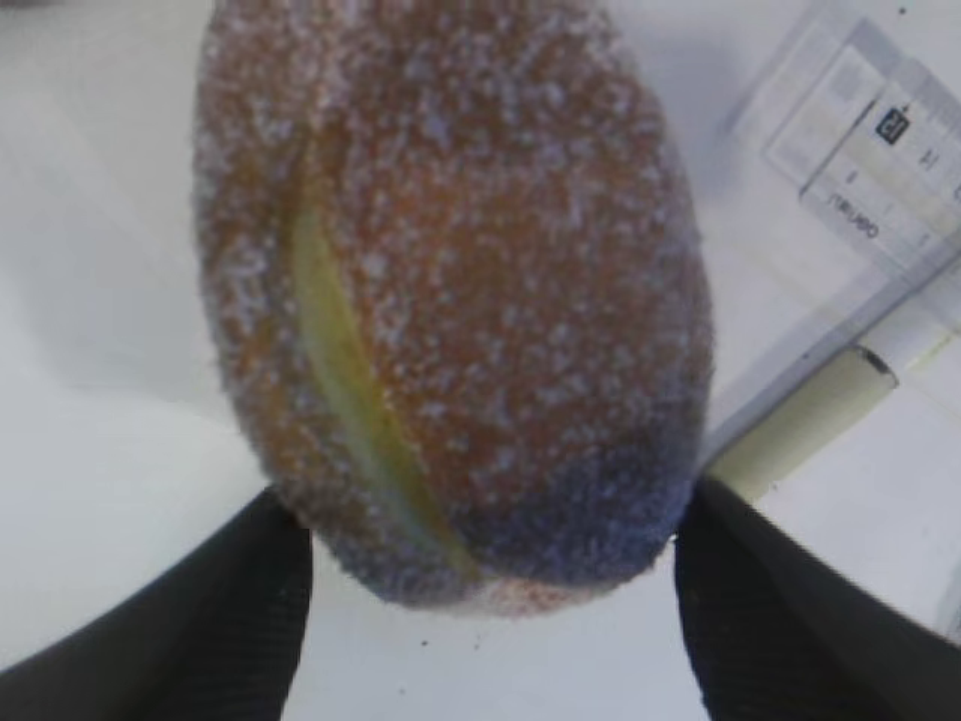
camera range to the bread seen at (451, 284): 8.1 centimetres
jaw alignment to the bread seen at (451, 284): 0.6 centimetres left, then 4.9 centimetres up
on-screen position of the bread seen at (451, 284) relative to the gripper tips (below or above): above
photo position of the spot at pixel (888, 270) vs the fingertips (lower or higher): higher
